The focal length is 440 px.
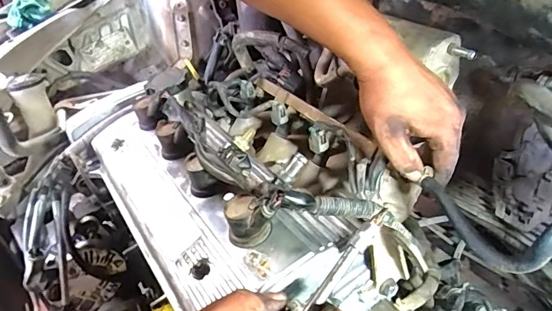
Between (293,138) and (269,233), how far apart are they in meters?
0.24

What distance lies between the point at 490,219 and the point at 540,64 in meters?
0.23

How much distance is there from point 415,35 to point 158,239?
0.37 meters

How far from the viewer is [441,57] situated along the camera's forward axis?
0.50 metres

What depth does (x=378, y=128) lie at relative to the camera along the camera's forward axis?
1.324 ft

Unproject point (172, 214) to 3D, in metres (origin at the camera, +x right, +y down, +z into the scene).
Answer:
(-0.104, 0.060, 0.448)

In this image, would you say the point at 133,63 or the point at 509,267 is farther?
the point at 133,63

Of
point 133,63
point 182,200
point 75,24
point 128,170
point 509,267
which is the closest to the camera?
point 509,267

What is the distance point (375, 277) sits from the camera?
39.8 centimetres

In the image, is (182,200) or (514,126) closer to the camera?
(182,200)

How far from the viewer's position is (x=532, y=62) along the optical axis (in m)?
0.49

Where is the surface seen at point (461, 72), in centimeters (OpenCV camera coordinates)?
(23.2, -10.4, 54.0)

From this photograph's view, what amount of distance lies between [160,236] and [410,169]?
0.819 ft

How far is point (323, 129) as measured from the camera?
0.50 metres

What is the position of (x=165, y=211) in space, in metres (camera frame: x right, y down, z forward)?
(-0.113, 0.057, 0.455)

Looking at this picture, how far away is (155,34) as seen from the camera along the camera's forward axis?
911mm

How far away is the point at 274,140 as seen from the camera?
60.0 cm

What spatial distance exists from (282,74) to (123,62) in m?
0.44

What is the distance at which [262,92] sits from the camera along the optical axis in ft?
2.16

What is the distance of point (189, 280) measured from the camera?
38.5 centimetres

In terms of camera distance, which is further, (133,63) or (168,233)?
(133,63)

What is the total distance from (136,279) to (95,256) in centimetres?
19.6

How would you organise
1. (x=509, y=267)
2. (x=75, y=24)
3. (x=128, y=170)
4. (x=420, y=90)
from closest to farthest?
(x=509, y=267)
(x=420, y=90)
(x=128, y=170)
(x=75, y=24)
